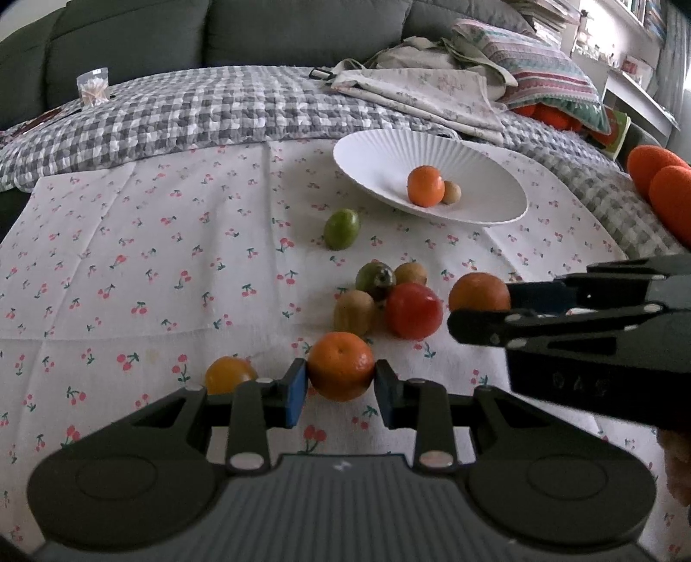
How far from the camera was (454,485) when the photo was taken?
51mm

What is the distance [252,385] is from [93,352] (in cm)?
16.2

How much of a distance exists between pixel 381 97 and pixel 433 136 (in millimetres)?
131

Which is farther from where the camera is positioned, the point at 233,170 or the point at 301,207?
the point at 233,170

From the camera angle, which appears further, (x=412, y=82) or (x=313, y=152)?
(x=412, y=82)

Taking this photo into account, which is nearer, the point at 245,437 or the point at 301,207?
the point at 245,437

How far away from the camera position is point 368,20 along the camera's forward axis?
0.68 metres

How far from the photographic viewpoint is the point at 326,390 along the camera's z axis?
0.476 feet

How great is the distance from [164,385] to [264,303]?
8.8 cm

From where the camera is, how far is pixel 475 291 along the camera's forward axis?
0.16m

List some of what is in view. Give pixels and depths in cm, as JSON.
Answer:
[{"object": "mandarin", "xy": [340, 365], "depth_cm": 14.3}]

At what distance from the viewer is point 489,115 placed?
1.581 feet

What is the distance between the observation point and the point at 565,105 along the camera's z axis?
1.749 feet

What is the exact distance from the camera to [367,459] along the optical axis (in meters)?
0.06

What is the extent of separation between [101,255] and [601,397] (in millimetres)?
350

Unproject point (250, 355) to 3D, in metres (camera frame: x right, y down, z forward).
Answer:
(-0.055, 0.039, 0.188)

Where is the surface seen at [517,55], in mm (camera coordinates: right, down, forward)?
(414, -551, 518)

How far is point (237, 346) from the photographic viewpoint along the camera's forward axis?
19.1 cm
